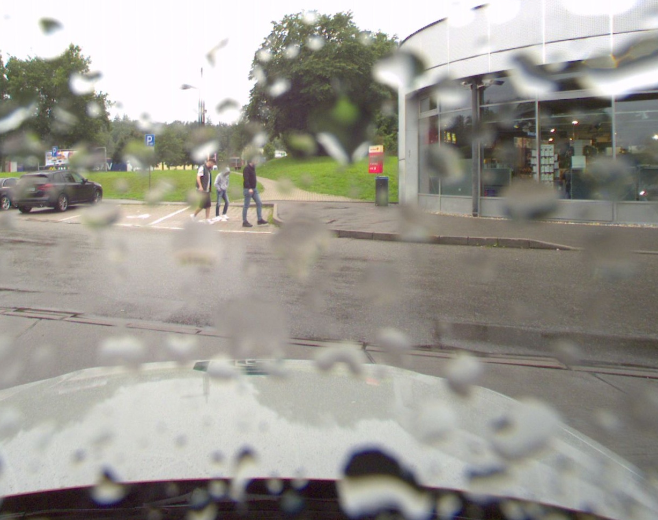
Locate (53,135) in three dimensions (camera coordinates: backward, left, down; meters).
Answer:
(-51.79, 30.24, -13.03)

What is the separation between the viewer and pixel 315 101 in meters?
42.9

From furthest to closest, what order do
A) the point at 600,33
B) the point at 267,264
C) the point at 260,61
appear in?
the point at 260,61 > the point at 600,33 > the point at 267,264

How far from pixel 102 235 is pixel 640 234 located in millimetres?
11397

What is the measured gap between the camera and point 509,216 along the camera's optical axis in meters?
14.3

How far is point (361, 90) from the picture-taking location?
4552 cm

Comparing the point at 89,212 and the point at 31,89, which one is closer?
the point at 89,212

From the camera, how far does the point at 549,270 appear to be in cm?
829

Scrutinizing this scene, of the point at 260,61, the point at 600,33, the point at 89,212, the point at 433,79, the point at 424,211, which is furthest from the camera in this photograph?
the point at 260,61

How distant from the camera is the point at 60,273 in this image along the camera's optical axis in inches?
287

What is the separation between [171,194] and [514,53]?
17199mm

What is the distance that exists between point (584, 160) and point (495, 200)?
2.97 m

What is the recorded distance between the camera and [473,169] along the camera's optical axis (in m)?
14.6

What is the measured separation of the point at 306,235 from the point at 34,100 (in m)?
51.9

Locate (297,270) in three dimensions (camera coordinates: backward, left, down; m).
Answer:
(-7.84, 0.49, 0.14)

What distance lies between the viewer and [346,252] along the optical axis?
9367 millimetres

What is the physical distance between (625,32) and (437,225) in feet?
18.8

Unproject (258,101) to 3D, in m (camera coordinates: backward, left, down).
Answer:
(-42.97, 5.97, -13.28)

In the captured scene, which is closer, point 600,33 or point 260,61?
point 600,33

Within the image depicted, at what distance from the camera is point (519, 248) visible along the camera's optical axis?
1025cm

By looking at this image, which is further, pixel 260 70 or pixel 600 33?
pixel 260 70

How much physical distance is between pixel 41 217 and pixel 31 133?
39456 mm

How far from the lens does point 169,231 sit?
12.6 meters
